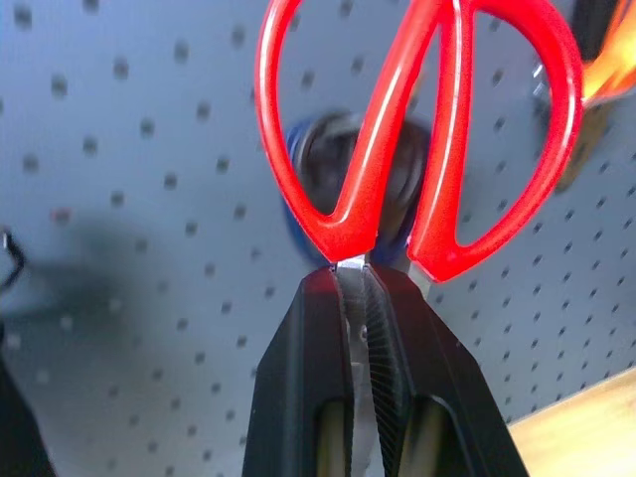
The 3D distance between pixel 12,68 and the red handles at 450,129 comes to seventeen centimetres.
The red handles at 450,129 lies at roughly nine centimetres from the camera.
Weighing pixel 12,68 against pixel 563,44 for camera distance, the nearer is pixel 563,44.
